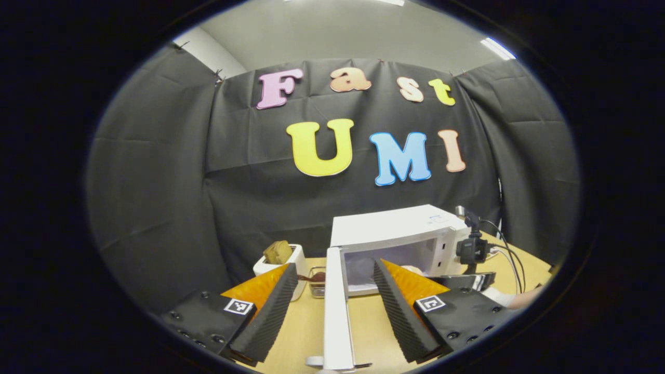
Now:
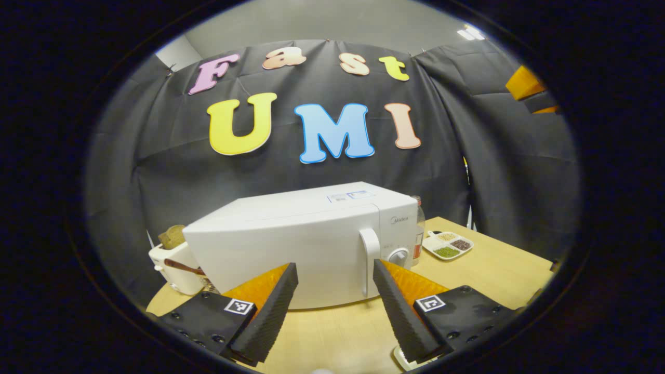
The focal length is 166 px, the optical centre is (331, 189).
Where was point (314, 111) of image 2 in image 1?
[385, 139]
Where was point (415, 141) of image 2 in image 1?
[462, 165]
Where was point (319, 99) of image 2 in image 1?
[387, 127]
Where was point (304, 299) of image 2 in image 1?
hidden
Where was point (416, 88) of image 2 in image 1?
[461, 111]
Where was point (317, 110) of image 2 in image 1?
[388, 138]
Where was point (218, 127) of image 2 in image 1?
[302, 149]
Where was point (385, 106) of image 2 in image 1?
[438, 132]
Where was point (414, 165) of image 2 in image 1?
[460, 185]
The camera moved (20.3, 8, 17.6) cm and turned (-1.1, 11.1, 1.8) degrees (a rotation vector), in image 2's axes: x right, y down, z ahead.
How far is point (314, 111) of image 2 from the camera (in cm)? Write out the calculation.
Match in image 1: (385, 139)
Lens distortion: too large to triangulate
Depth ≈ 69.5 cm
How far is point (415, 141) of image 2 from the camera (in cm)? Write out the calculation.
Match in image 1: (462, 165)
Lens distortion: too large to triangulate
Depth ≈ 80.5 cm
